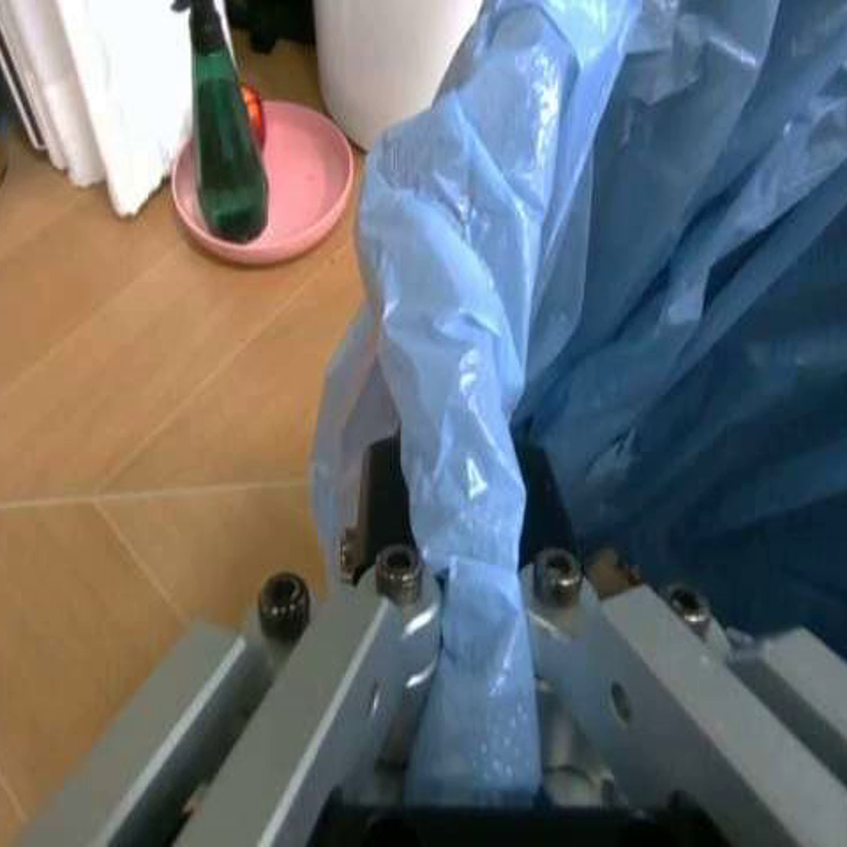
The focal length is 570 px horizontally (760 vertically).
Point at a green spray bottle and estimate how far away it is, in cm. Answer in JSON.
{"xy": [228, 152], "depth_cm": 58.4}
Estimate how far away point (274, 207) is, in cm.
66.4
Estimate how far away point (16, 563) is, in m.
0.471
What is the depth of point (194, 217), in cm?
63.1
